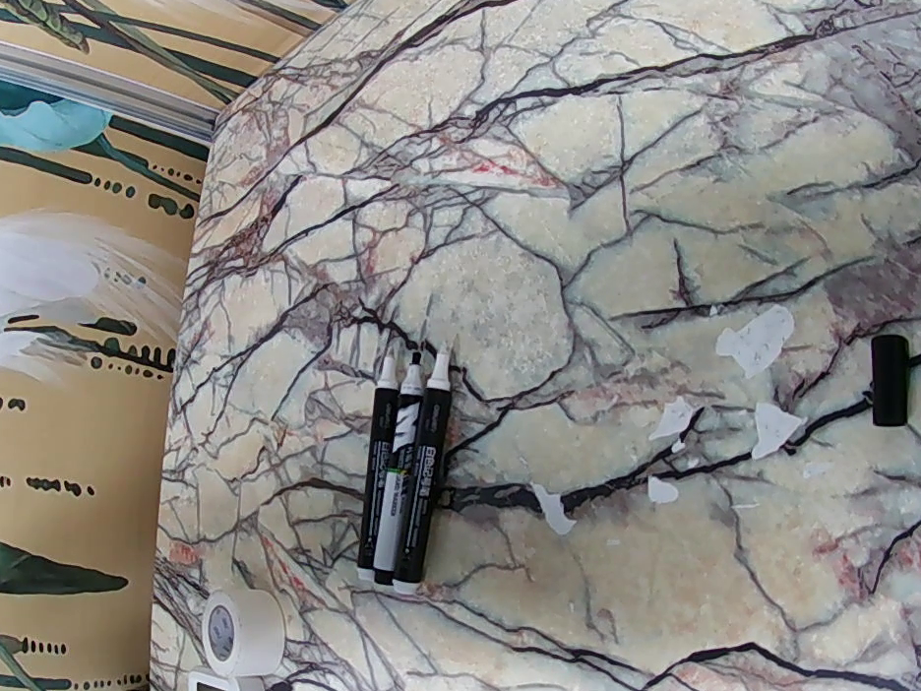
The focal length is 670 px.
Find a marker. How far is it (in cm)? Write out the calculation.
Location: (431, 436)
Edges: (407, 593), (445, 351)
Size in pixels = √((445 − 407)² + (593 − 351)²) = 245 px
Actual size ≈ 13.2 cm
Distance from the camera = focal length × actual size ÷ size in pixels = 670 × 13.2 ÷ 245 = 36.1 cm
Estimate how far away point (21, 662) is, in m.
0.622
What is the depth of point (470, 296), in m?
0.360
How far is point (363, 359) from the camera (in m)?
0.430
